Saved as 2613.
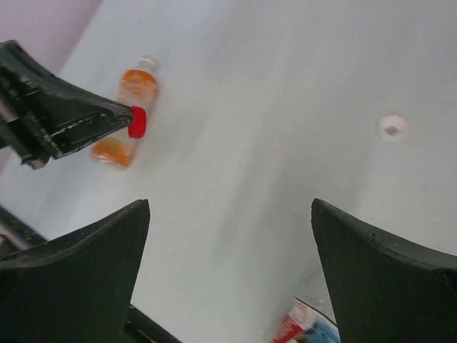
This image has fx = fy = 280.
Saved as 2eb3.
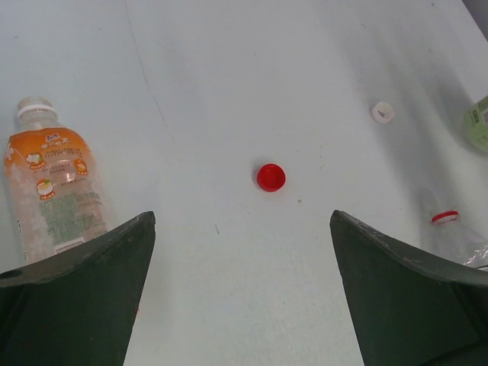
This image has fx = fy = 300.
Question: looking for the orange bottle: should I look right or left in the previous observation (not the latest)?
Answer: Left

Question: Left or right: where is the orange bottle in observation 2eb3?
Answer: Left

